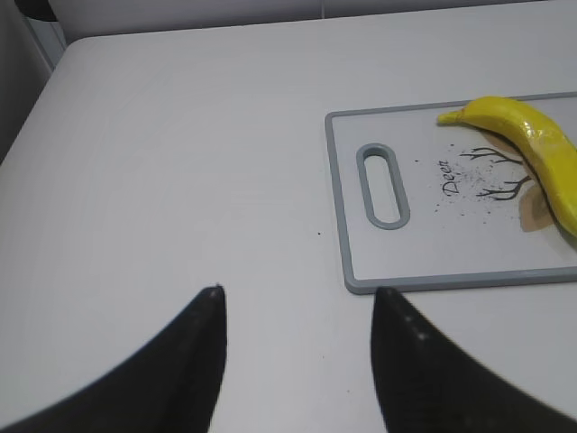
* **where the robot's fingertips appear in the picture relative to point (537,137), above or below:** below
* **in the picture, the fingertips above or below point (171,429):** above
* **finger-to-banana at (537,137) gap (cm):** 38
